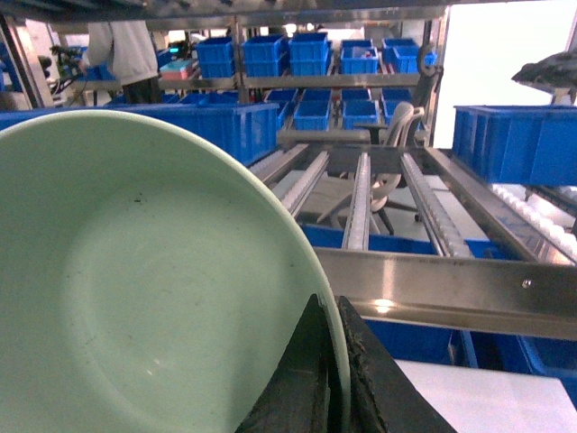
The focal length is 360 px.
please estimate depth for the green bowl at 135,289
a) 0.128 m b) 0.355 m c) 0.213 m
a
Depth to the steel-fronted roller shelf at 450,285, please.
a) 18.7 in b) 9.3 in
a
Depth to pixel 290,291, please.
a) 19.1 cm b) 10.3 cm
b
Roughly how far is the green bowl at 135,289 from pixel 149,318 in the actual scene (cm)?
1.2 cm
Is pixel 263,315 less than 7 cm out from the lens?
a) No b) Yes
a
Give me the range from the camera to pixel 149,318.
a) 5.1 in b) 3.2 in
a
